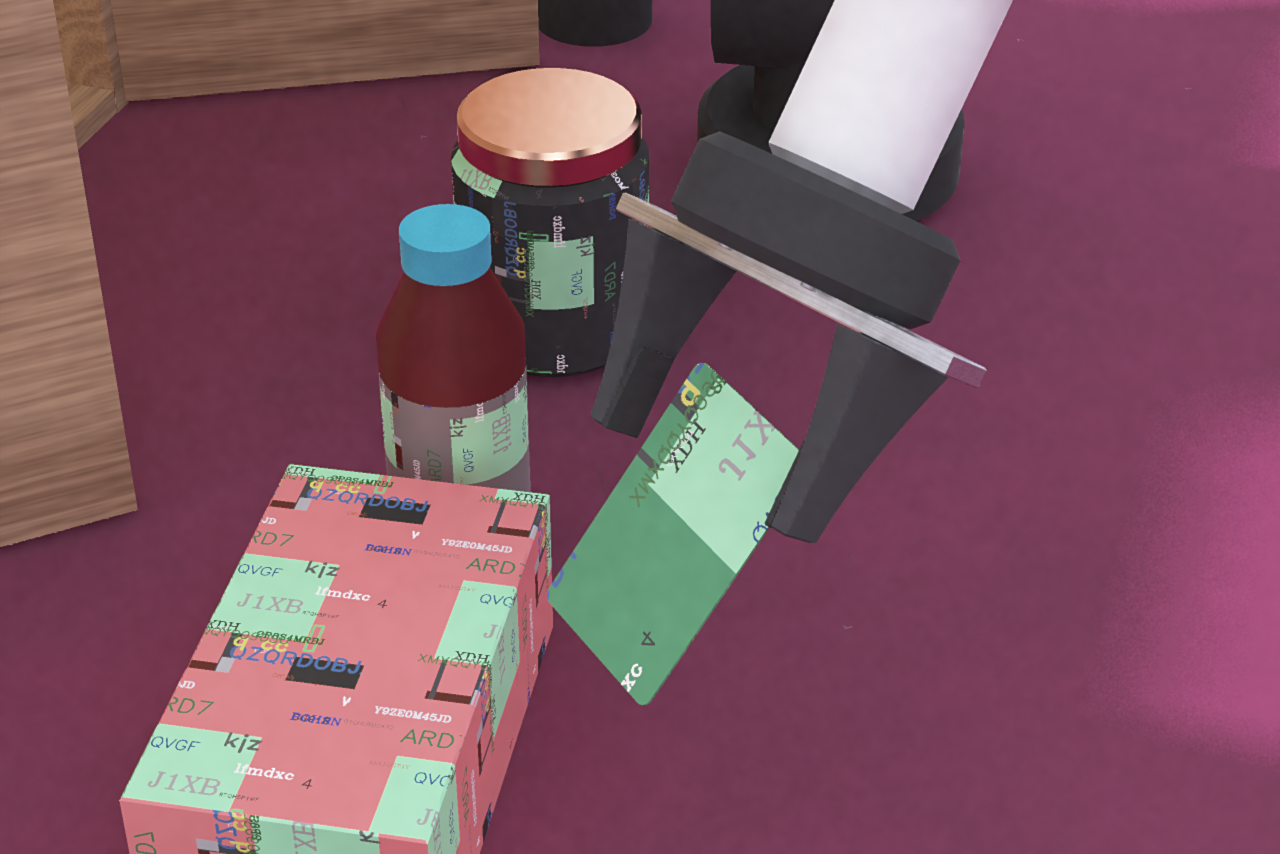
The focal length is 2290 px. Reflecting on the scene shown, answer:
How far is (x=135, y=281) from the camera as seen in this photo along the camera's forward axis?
0.98 metres

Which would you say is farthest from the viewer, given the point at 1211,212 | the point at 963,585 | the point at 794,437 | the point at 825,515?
the point at 1211,212

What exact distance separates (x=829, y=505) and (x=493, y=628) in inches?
5.41

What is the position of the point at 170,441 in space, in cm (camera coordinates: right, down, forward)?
(-18.2, 0.6, 88.6)

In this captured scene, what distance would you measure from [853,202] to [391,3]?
541mm

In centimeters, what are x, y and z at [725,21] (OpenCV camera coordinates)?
(3.6, -17.1, 96.3)

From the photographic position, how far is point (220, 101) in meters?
1.10

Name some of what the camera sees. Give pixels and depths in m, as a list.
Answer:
- jar [554, 203]: 0.865 m
- card [673, 532]: 0.651 m

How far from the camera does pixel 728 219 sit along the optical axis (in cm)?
60.9

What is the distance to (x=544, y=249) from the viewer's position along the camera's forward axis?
87.7 cm

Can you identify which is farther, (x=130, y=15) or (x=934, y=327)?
(x=130, y=15)

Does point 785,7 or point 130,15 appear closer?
point 785,7

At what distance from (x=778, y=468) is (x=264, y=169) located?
1.601 feet

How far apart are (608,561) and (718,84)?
43.0 centimetres

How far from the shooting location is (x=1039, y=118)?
1091 mm

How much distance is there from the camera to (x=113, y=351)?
93.4cm

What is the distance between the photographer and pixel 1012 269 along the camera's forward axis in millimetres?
985

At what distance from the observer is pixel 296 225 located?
1012mm
